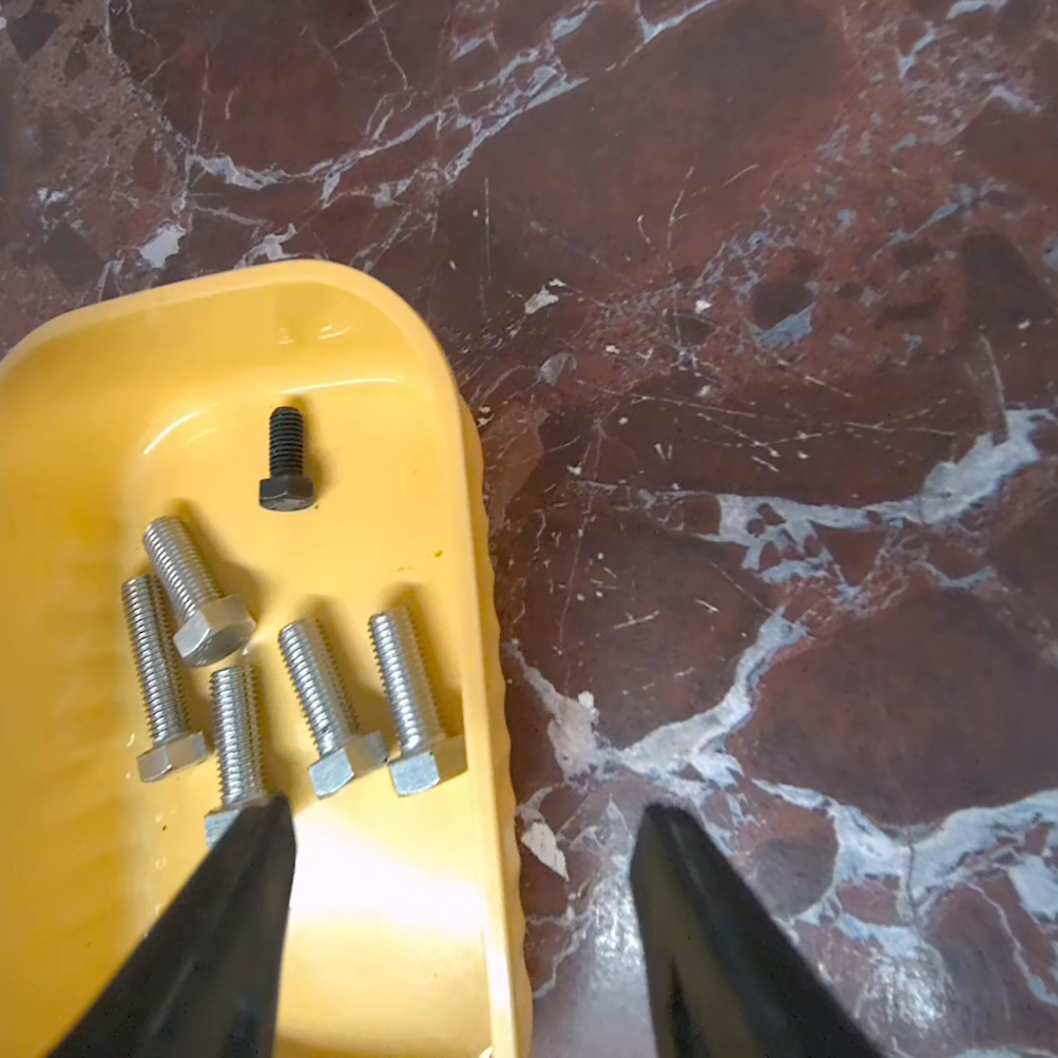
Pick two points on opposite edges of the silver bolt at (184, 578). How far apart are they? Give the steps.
Real size: about 5.2 cm
Edge pixels: (154, 522), (226, 656)
Apparent size = sqrt((226 - 154)^2 + (656 - 522)^2) = 152 px
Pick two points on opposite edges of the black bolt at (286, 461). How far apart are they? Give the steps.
Real size: about 3.4 cm
Edge pixels: (286, 406), (286, 511)
Apparent size = 511 - 406 = 105 px
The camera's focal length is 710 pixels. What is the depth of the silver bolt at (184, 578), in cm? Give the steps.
Distance from the camera = focal length * real size / apparent size = 710 * 5.2 / 152 = 24.3 cm
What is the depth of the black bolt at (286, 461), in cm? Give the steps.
Distance from the camera = focal length * real size / apparent size = 710 * 3.4 / 105 = 23.0 cm
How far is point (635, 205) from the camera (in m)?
0.233
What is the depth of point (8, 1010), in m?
0.207
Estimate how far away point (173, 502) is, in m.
0.267
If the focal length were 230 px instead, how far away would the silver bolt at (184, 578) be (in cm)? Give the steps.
Distance from the camera = focal length * real size / apparent size = 230 * 5.2 / 152 = 7.9 cm
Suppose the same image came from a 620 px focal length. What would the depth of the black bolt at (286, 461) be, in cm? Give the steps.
Distance from the camera = focal length * real size / apparent size = 620 * 3.4 / 105 = 20.1 cm
